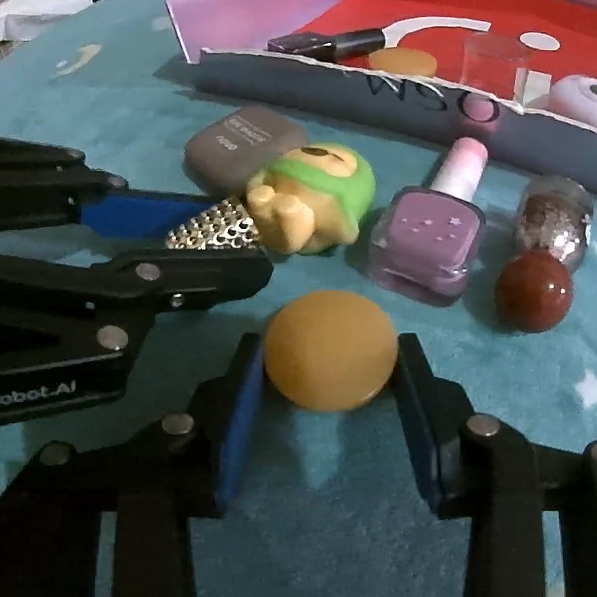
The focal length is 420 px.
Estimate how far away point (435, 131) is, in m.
0.18
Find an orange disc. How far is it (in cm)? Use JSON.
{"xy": [328, 346], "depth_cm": 11.2}
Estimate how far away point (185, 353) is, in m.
0.13
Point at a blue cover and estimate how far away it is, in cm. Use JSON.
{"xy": [355, 567], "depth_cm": 8.6}
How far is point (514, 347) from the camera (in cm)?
12.5
